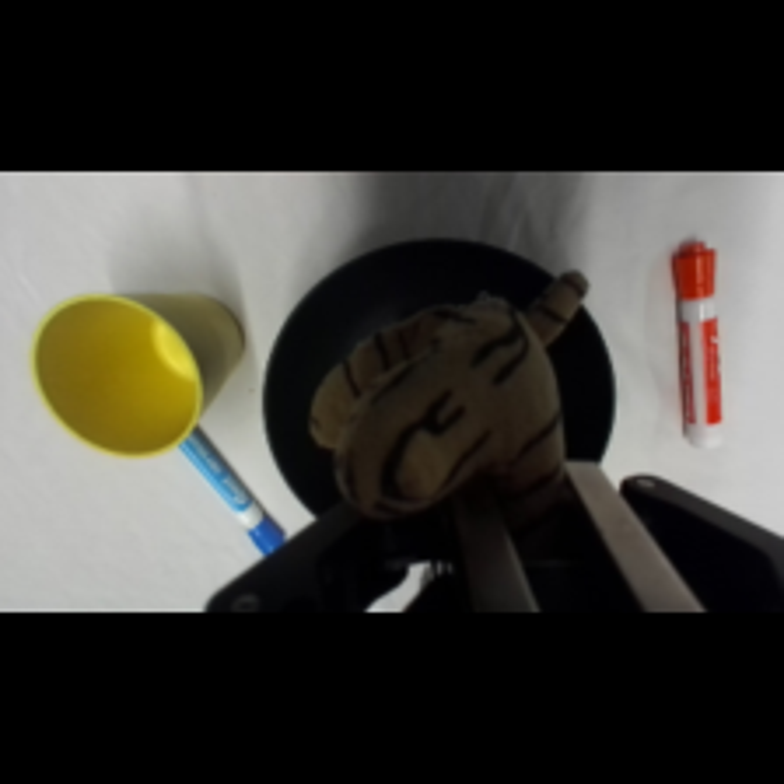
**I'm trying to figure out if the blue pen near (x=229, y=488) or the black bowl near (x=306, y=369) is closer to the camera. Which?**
The black bowl.

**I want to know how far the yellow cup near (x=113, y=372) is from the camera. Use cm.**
23.6 cm.

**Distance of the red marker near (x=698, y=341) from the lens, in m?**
0.243 m.

